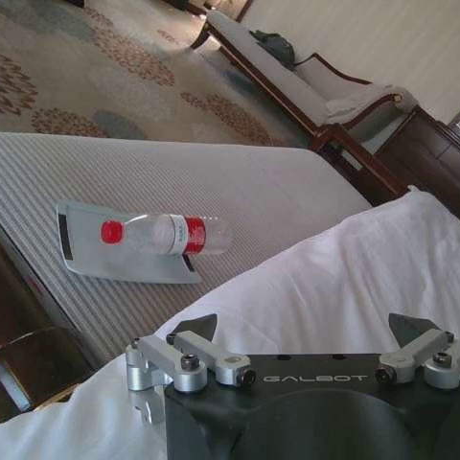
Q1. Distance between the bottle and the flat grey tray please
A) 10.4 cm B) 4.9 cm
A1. A

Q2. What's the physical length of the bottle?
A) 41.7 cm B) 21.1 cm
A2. B

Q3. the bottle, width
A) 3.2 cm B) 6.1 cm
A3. B

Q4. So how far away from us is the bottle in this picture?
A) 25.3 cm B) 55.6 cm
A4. B

